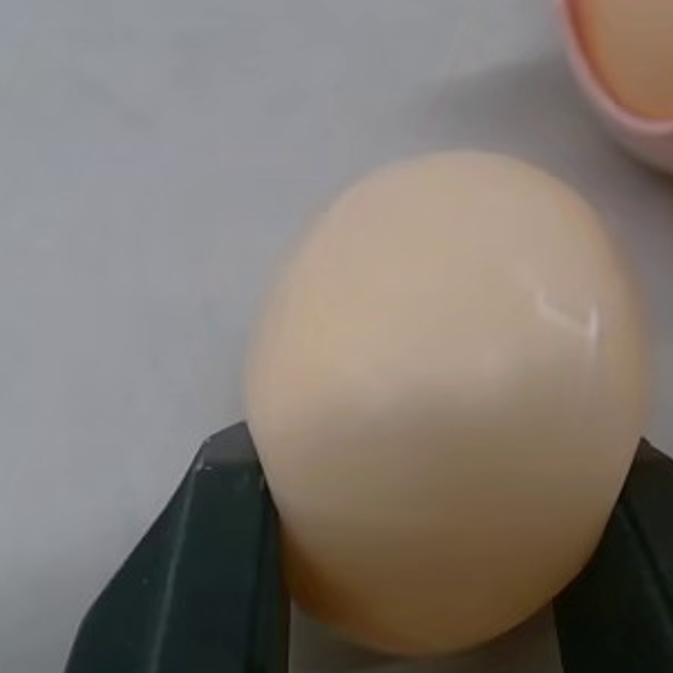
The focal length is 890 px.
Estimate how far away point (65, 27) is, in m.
0.143
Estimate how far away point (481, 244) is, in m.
0.072
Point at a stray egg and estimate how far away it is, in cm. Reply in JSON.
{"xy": [446, 385], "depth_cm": 6.8}
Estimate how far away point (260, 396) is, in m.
0.078
